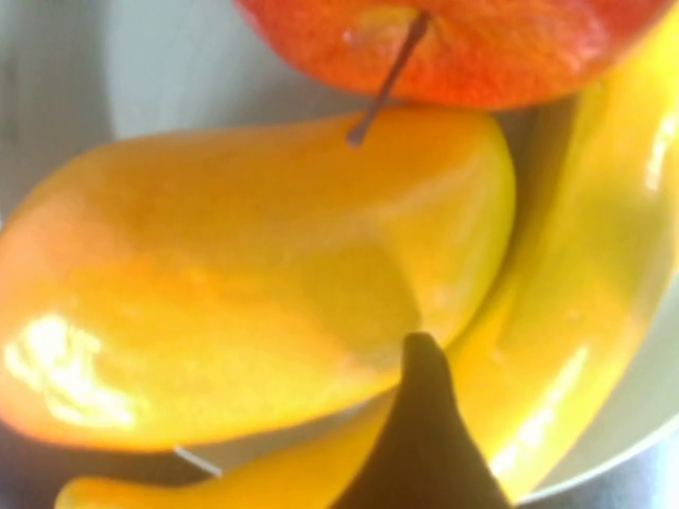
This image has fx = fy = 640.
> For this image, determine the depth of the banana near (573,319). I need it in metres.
Maybe 0.136 m.
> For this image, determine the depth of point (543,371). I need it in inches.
Point (543,371) sits about 5.5 in away.
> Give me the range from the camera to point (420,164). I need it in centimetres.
Maybe 12.9 cm.
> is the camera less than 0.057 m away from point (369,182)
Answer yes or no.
No.
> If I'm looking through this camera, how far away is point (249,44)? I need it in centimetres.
17.8 cm or so.
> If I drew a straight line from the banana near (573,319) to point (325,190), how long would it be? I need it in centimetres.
The distance is about 5.9 cm.
